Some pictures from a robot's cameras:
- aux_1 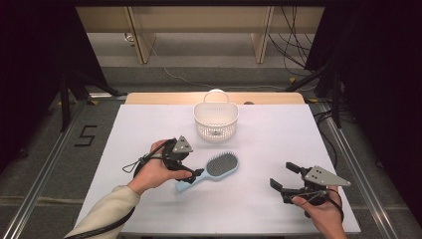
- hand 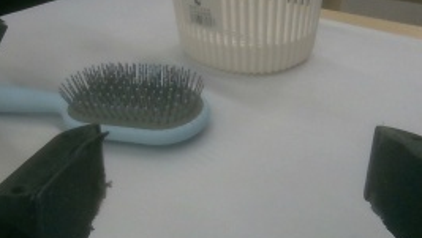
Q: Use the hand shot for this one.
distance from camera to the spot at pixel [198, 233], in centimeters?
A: 19.0
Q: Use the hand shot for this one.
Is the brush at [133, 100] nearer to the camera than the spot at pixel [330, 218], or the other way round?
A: spot at pixel [330, 218]
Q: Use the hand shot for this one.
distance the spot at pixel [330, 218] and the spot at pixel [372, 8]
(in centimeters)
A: 173.2
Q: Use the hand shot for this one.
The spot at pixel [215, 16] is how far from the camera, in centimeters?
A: 31.1
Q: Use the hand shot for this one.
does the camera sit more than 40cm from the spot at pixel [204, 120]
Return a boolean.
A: False
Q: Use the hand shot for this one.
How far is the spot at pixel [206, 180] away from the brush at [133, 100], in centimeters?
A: 8.1
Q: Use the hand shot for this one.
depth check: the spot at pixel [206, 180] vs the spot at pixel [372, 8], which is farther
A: spot at pixel [372, 8]
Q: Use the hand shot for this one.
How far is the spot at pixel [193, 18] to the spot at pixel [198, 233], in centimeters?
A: 21.0
